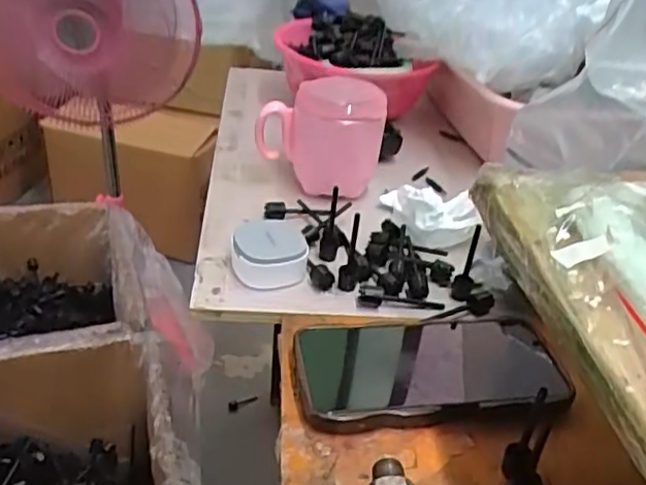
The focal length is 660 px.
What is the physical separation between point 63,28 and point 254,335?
2.281 feet

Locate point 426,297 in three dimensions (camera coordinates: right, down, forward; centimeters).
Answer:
(7.6, 4.1, 48.4)

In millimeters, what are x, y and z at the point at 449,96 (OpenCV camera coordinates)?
(139, -161, 724)

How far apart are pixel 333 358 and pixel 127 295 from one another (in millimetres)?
307

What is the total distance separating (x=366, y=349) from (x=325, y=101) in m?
0.300

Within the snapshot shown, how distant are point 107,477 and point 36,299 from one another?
0.291 m

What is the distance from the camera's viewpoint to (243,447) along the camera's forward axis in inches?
56.11

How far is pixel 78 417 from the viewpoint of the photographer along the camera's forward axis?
0.820 meters

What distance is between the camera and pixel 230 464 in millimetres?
1456

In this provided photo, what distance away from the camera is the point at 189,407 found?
2.878 feet

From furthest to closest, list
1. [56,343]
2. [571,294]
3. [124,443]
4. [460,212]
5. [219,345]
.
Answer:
[219,345] → [124,443] → [56,343] → [460,212] → [571,294]

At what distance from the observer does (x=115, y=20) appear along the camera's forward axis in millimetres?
853

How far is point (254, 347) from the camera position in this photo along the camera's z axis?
1371 millimetres

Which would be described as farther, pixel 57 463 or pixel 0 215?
pixel 0 215

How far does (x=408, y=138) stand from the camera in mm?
683

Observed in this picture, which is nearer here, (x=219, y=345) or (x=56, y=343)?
(x=56, y=343)

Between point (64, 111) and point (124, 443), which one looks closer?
point (124, 443)

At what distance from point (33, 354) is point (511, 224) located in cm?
62.8

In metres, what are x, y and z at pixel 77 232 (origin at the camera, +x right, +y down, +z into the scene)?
(-0.378, -0.015, 1.016)

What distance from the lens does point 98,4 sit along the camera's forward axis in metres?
0.883

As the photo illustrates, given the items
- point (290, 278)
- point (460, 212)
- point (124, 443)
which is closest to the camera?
point (290, 278)

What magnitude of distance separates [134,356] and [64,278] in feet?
1.129

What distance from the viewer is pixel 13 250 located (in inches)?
41.40
